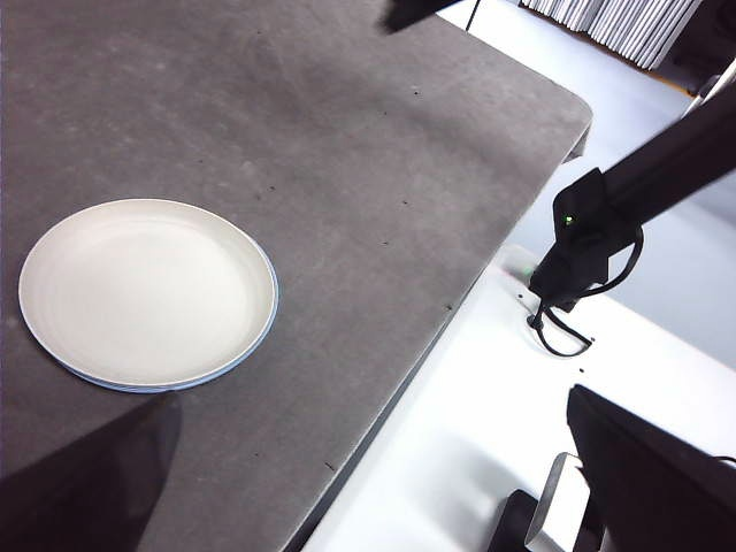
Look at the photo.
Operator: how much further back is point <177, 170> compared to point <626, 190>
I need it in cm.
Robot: 10.5 cm
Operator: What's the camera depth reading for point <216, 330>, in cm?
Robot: 47.9 cm
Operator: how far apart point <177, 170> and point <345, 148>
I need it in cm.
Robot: 21.9 cm
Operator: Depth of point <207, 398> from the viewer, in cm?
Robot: 44.1 cm
